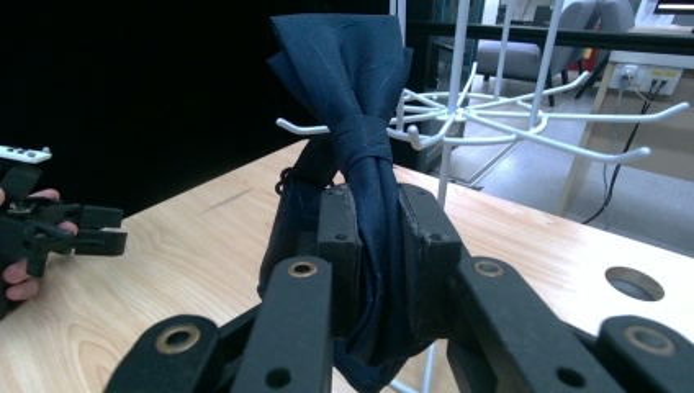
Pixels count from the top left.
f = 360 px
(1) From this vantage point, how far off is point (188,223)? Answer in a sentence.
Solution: The range from the camera to point (188,223) is 0.47 meters.
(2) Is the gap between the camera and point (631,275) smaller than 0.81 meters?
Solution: Yes
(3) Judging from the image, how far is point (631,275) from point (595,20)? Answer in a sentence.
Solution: The straight-line distance between point (631,275) and point (595,20) is 3.19 meters.
